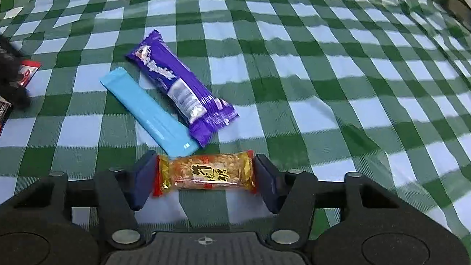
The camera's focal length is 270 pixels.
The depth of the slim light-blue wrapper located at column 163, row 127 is 0.181 metres.
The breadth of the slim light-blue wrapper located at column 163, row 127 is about 0.020 metres.
